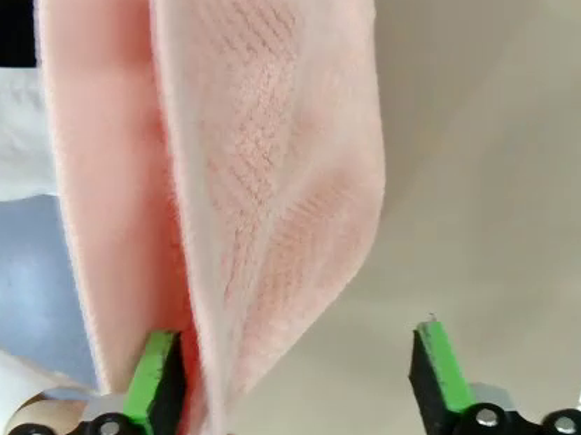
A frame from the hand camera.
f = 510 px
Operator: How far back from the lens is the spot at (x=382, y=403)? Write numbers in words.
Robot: fifty-five centimetres
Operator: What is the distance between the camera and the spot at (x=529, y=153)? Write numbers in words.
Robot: forty-four centimetres
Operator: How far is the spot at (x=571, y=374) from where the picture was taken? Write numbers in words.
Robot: forty-eight centimetres
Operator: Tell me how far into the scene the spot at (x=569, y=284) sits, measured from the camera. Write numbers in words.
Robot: forty-six centimetres
